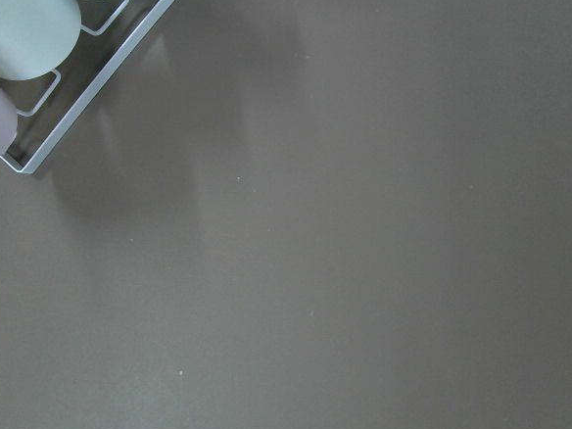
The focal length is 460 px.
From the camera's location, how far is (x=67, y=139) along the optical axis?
0.38 m

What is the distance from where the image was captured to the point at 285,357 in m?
0.36

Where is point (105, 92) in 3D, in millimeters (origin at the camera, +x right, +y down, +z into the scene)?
(-150, -101, 377)

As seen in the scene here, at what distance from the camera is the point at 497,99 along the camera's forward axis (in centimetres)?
34.6

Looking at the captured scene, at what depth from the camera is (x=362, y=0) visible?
35.5 cm

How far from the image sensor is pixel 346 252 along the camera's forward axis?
14.12 inches

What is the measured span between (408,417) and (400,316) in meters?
0.08

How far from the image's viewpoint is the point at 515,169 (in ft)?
1.13

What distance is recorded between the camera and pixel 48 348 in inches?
15.09

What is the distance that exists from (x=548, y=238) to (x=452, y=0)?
0.641 ft

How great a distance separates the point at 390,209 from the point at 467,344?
0.12 m

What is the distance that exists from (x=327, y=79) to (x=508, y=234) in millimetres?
183

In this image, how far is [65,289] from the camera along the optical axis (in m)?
0.38

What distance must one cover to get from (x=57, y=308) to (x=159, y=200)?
12.7 centimetres

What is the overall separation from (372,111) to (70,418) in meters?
0.35

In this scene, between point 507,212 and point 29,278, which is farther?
point 29,278

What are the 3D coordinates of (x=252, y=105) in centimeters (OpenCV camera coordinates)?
(-2.7, -8.8, 36.5)

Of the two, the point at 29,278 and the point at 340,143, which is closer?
the point at 340,143

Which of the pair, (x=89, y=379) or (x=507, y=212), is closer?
(x=507, y=212)

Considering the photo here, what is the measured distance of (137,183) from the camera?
375mm

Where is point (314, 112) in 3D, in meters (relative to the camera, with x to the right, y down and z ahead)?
(0.023, -0.081, 0.360)
